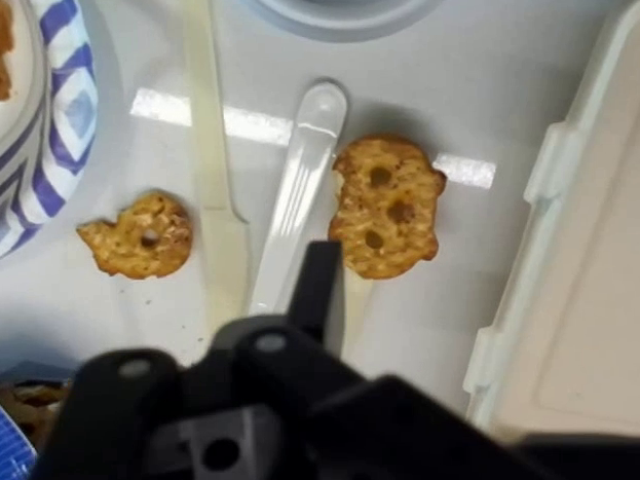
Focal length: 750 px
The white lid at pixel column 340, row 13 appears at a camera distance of 25.1 centimeters.
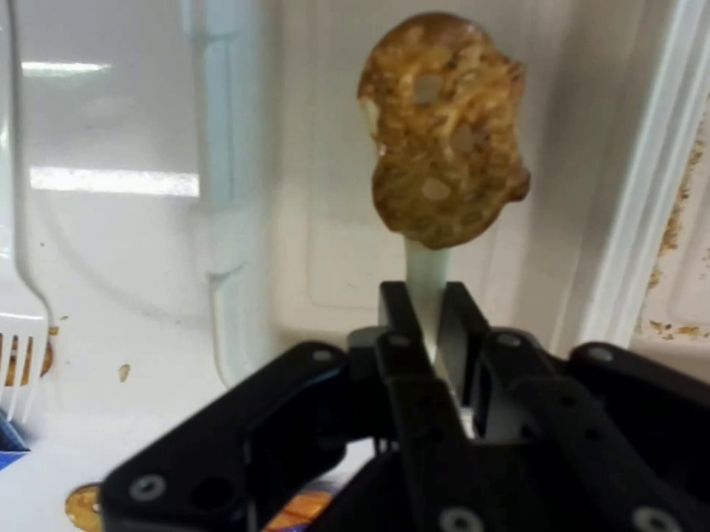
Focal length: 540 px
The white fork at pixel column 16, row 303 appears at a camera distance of 23.1 centimeters.
